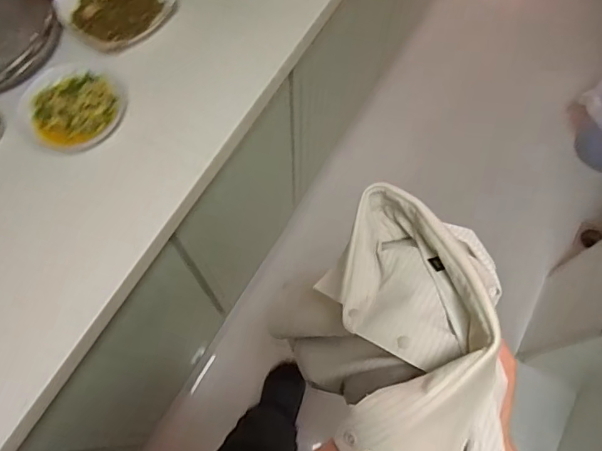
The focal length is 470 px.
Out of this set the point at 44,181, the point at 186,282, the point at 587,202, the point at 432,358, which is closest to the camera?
the point at 432,358

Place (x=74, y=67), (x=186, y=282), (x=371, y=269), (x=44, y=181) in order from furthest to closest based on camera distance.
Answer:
1. (x=186, y=282)
2. (x=74, y=67)
3. (x=44, y=181)
4. (x=371, y=269)

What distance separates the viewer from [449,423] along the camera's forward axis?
311mm

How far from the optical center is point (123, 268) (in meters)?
0.66

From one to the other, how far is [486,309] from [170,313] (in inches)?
36.85

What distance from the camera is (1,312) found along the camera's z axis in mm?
636

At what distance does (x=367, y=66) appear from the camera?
150.5 centimetres

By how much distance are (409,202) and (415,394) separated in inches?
6.64

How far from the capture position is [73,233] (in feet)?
2.24

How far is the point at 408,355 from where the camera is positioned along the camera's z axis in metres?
0.36

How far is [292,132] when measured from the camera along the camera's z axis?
3.711 feet

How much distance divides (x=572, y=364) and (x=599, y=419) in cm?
12.7

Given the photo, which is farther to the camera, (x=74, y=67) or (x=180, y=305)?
(x=180, y=305)

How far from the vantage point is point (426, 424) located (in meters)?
0.30

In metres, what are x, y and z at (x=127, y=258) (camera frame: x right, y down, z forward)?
(-0.253, 0.048, 0.661)

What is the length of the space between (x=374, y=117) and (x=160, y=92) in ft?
3.26

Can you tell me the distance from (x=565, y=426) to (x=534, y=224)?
2.021ft

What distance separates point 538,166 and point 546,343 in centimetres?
71.7

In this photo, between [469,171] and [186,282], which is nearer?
[186,282]

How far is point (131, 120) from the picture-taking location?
0.74 m

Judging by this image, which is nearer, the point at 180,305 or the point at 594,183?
the point at 180,305

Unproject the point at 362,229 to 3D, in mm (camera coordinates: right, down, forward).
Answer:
(55, 4, 427)

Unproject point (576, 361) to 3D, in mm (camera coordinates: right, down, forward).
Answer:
(659, 328, 1172)
